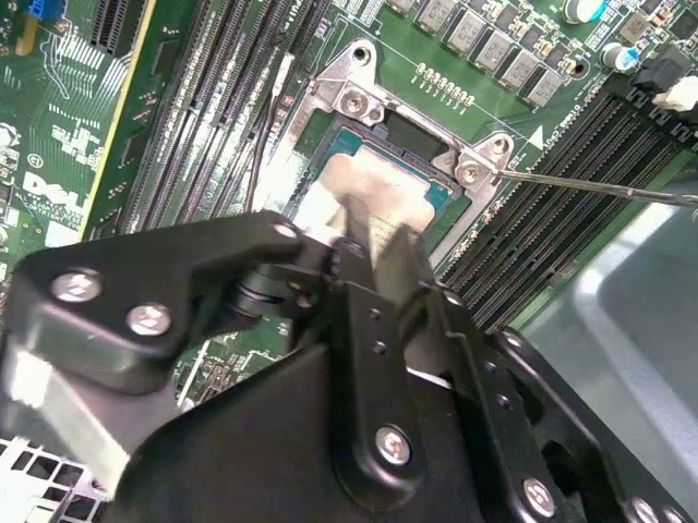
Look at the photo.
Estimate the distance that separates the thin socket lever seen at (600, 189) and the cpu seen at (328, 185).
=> 8.2 centimetres
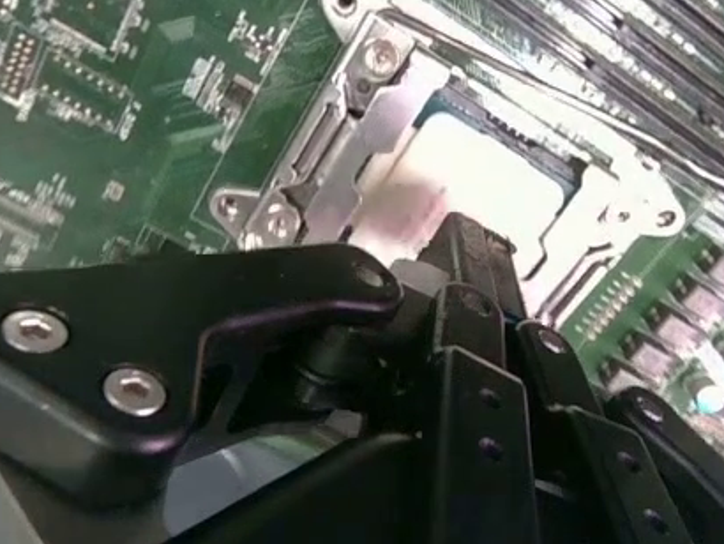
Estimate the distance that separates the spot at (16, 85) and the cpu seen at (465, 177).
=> 10.6 centimetres
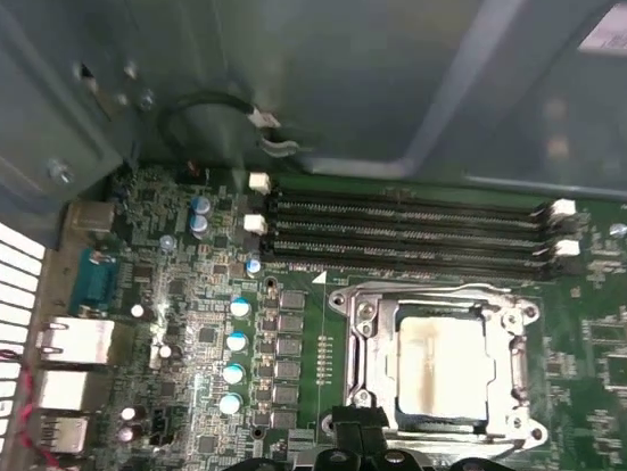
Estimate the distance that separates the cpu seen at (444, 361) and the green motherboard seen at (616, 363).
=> 9.1 centimetres
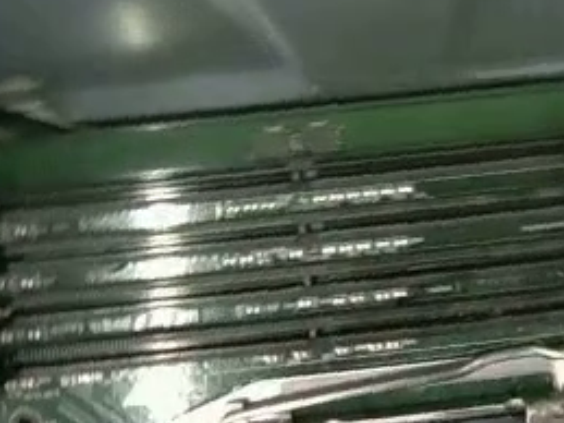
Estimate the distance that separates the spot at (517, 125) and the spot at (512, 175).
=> 1.0 centimetres
